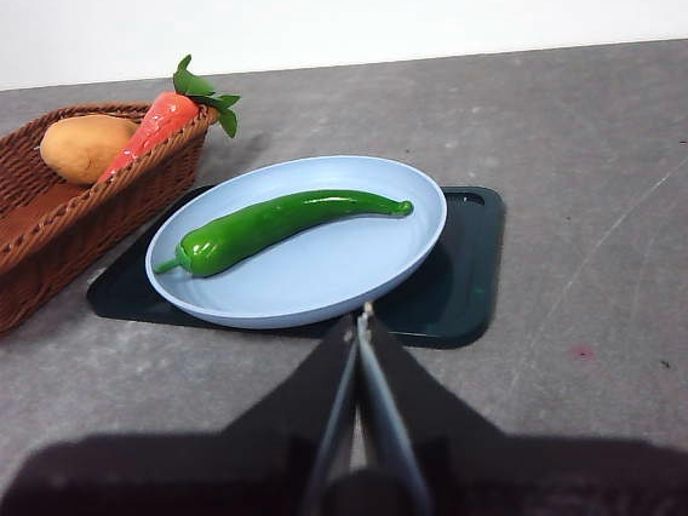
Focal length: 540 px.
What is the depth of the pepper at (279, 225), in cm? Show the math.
Physical span ≈ 14.6 cm
Endpoints: (172, 258), (377, 195)
Span in the image = √((377 - 172)² + (258 - 195)²) = 214 px
Distance = focal length · physical span / span in the image = 540 · 14.6 / 214 = 36.8 cm
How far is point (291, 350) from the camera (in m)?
0.30
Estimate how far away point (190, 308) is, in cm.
30.0
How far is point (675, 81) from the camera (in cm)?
53.6
